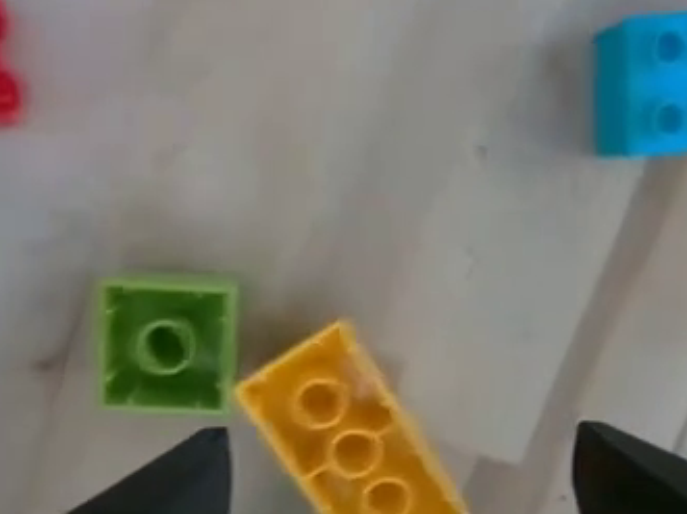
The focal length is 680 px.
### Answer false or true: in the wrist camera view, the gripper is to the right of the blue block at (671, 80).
False.

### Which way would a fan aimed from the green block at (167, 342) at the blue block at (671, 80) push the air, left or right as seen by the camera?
Right.

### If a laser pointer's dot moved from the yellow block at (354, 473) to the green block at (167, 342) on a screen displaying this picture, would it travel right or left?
Left.

